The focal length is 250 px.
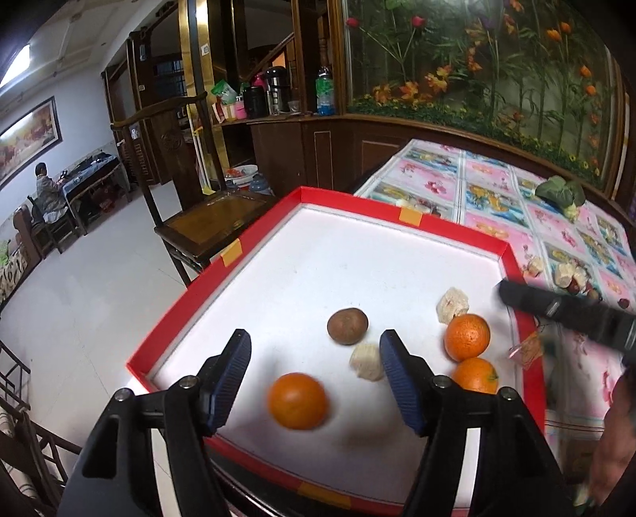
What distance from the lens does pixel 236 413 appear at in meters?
0.12

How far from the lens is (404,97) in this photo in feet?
3.40

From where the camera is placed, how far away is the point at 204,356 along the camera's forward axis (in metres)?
0.15

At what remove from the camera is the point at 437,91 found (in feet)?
3.04

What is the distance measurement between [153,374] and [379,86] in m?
1.54

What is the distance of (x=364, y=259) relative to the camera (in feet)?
0.73

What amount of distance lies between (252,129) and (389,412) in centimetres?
170.2

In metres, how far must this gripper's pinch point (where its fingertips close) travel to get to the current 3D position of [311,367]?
0.03

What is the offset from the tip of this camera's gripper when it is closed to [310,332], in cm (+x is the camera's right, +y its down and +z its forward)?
(-0.4, 0.8, 3.3)

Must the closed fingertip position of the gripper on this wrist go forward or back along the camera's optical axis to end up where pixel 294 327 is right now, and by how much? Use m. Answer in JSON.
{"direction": "forward", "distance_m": 0.036}

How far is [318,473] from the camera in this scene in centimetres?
9.6

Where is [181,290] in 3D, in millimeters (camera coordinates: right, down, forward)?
(-763, 121, 1249)

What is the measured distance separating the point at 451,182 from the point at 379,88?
3.672ft

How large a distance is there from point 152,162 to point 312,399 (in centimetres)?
376.4

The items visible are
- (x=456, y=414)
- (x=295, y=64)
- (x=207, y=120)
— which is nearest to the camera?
(x=456, y=414)

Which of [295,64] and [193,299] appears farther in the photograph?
[295,64]

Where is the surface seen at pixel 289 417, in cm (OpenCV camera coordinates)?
(-1.2, 7.2, 10.2)

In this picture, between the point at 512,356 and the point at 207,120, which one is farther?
the point at 207,120

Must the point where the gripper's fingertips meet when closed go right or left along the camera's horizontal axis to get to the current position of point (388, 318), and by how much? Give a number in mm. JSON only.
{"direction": "right", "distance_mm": 54}

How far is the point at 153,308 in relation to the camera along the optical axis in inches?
45.52

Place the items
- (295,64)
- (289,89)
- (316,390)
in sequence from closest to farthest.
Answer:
(316,390), (295,64), (289,89)

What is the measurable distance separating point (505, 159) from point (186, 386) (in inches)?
57.21

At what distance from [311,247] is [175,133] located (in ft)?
3.14

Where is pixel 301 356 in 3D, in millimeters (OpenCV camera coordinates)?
(-9, 56, 149)

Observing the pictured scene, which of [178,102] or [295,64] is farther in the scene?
[295,64]

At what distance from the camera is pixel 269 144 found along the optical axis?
1433mm

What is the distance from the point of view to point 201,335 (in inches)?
6.25
